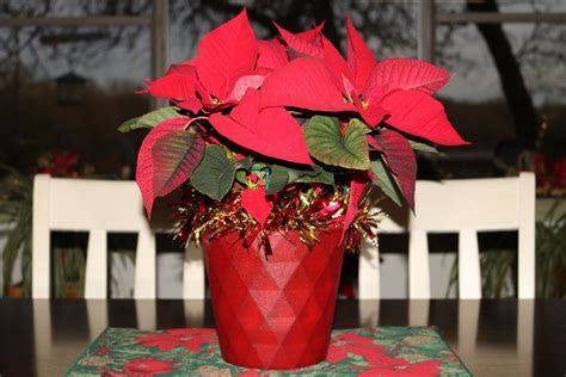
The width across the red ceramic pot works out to 0.16 meters.
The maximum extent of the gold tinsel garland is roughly 0.24 meters.
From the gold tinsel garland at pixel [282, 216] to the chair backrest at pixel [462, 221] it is 0.80 meters.
